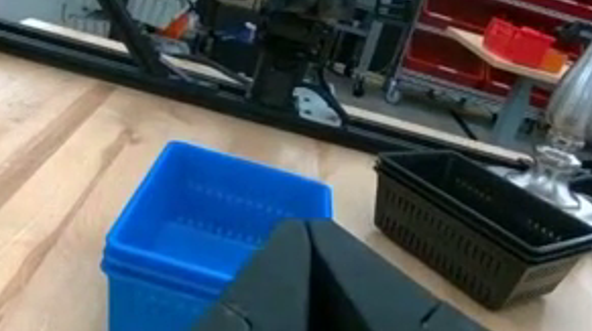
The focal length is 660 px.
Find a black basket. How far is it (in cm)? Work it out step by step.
Pixel: (477, 228)
Opposite edges: (379, 178), (562, 279)
Size in pixels = √((562 - 379)² + (279 - 178)²) = 209 px
Actual size ≈ 15.6 cm
Depth = focal length × actual size / size in pixels = 660 × 15.6 / 209 = 49.3 cm
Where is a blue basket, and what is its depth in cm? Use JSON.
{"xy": [210, 202], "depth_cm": 44.8}
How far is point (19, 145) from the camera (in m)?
0.54
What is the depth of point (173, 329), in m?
0.32
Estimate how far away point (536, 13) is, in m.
3.96
